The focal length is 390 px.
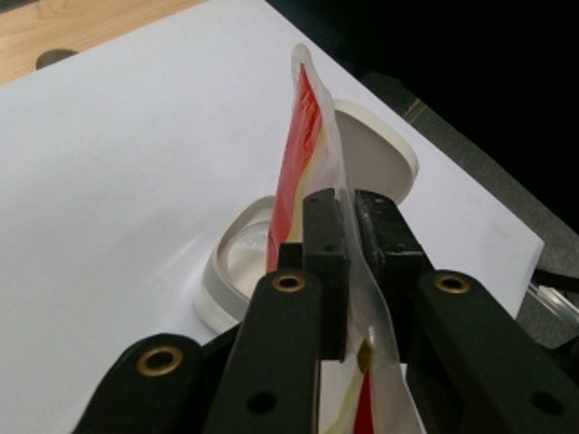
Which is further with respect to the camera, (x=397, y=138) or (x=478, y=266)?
(x=478, y=266)

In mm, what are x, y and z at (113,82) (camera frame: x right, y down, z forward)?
(-168, -129, 381)

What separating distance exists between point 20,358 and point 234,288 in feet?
0.524

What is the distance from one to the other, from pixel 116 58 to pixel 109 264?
21.6 centimetres

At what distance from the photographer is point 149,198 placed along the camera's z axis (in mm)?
341

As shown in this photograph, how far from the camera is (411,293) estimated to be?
8.2 cm

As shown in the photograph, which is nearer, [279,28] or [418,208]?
[418,208]

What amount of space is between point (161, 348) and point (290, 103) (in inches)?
16.00

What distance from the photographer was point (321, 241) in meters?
0.086

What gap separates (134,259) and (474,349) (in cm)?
29.8

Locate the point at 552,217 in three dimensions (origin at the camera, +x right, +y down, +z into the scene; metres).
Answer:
(1.039, 0.004, 1.497)

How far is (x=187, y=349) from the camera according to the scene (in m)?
0.062

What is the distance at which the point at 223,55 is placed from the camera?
44.1 cm

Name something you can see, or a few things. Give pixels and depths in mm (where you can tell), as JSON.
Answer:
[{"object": "white round container", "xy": [234, 263]}, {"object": "white sheet", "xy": [76, 181], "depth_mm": 328}]

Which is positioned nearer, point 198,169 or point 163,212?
point 163,212

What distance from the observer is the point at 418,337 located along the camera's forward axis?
0.076m

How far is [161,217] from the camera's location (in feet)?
1.104

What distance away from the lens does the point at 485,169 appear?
1.464m
